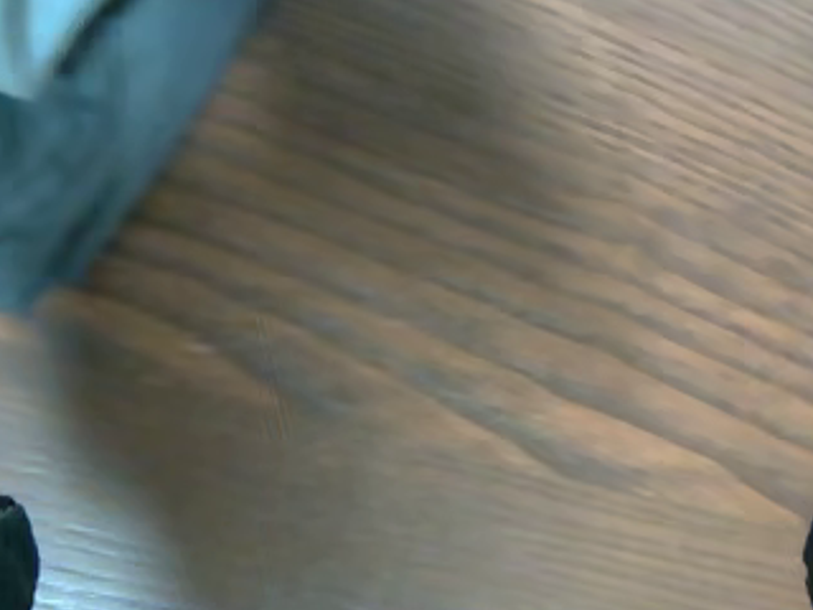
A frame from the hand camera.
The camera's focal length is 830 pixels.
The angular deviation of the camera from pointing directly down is 17°.
